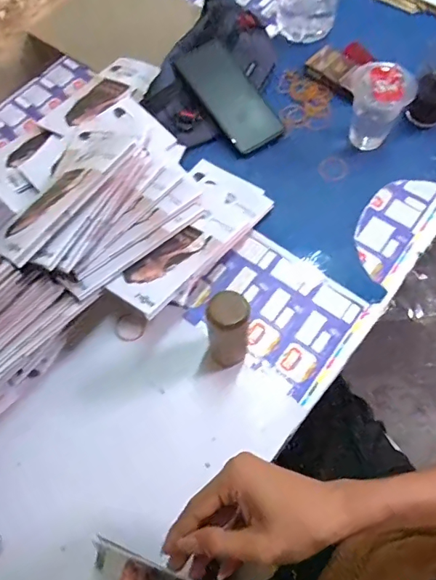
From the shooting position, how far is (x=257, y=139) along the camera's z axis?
61.2 cm

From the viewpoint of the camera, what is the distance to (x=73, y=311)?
465 mm

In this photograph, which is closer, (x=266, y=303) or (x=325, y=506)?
(x=325, y=506)

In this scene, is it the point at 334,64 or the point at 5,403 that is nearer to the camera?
the point at 5,403

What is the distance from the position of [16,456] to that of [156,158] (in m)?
0.373

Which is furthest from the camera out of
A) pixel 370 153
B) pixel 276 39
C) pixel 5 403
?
pixel 276 39

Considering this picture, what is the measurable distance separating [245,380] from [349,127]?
1.228ft

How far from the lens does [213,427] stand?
1.546 feet

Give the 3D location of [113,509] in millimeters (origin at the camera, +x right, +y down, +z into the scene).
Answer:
(-103, 217, 440)

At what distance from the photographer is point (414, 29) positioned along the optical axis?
0.718m

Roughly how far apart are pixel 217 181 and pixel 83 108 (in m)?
0.216

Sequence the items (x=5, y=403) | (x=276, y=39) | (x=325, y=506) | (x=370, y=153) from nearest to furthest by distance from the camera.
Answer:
(x=325, y=506)
(x=5, y=403)
(x=370, y=153)
(x=276, y=39)

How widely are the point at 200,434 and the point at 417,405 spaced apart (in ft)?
3.559

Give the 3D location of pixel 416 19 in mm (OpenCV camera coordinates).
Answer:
(312, -426, 717)

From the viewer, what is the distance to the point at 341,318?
513mm

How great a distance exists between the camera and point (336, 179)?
1.946ft

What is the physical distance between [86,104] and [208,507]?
1.777 feet

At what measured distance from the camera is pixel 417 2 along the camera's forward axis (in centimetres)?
71.4

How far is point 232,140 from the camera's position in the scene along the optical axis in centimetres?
60.9

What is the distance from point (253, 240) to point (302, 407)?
0.209 metres

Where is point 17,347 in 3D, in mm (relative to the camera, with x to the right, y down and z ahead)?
(-197, 57, 443)

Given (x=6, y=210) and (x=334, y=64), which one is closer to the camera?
(x=6, y=210)

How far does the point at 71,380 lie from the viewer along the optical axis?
0.499 m
